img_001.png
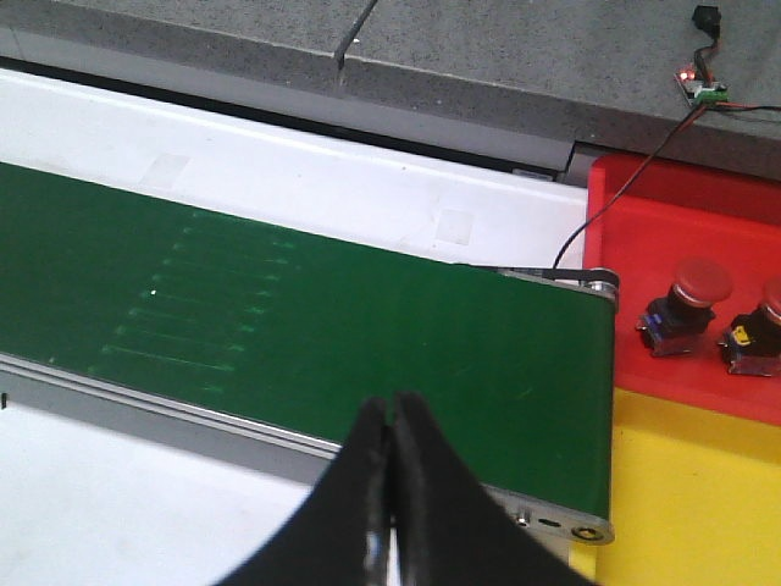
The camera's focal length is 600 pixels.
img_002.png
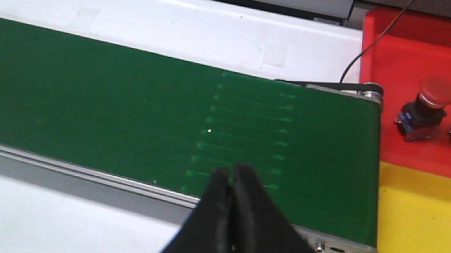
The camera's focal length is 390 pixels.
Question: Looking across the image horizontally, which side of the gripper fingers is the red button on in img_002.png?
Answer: Right.

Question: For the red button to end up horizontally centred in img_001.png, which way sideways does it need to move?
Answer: Left.

